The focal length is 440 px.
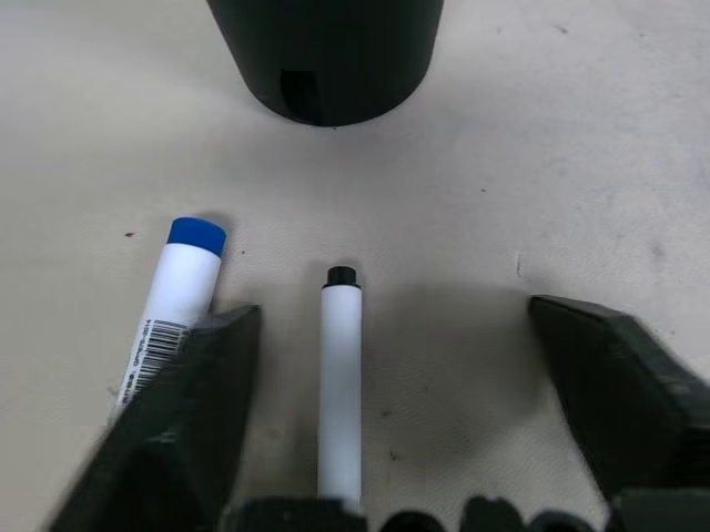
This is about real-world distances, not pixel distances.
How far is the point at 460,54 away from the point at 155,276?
11.3 centimetres

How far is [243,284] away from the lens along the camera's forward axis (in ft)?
0.372

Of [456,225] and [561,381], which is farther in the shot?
[456,225]

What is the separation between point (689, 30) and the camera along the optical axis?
0.140 m

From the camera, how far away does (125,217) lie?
0.400 feet

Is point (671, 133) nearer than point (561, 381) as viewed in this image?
No

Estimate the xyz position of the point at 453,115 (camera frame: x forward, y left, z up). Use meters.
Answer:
(0.132, -0.029, 0.046)

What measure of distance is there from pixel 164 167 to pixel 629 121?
13.8cm

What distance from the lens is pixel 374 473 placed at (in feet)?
0.315

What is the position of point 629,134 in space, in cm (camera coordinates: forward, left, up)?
(12.7, -8.0, 3.9)

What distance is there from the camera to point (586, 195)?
12.0 cm

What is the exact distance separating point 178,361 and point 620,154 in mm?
127

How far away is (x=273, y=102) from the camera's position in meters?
0.124

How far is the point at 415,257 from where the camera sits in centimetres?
11.6

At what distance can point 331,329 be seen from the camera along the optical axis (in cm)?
9.9
